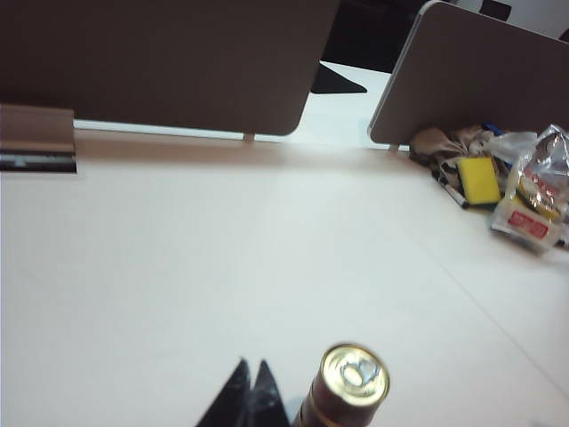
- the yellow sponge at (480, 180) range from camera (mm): 863
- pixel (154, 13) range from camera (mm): 594
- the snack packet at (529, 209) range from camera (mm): 763
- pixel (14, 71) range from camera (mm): 577
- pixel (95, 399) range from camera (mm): 341
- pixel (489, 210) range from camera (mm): 861
